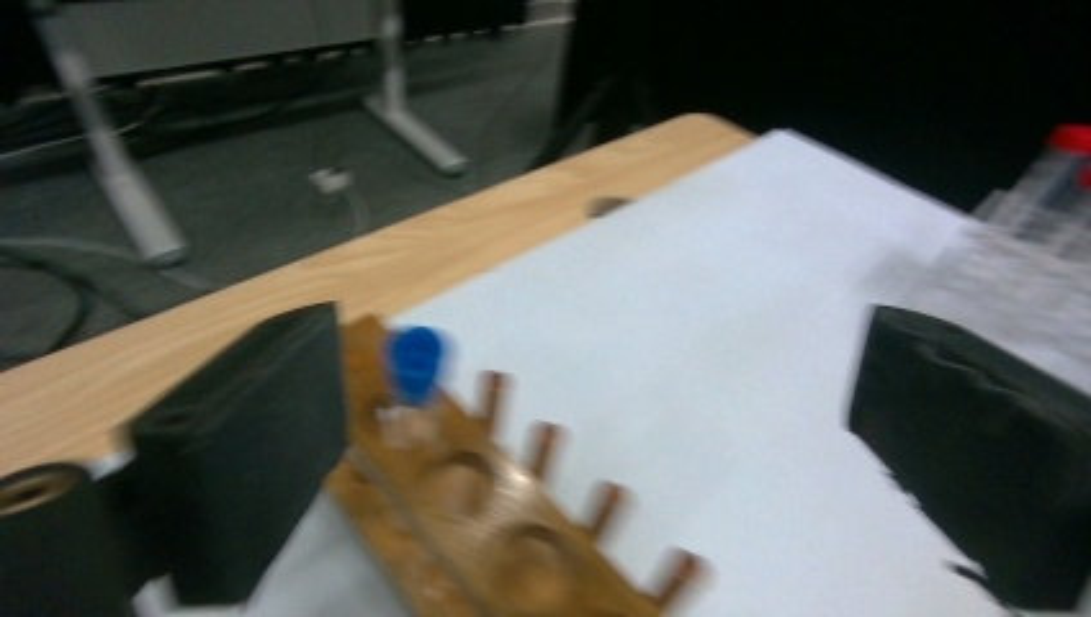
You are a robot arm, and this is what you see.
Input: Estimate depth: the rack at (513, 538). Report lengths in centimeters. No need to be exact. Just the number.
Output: 15
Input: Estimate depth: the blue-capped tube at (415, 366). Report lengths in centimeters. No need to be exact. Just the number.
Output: 14
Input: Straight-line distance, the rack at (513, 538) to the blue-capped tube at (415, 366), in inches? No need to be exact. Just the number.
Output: 2
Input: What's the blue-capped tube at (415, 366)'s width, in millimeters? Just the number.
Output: 13
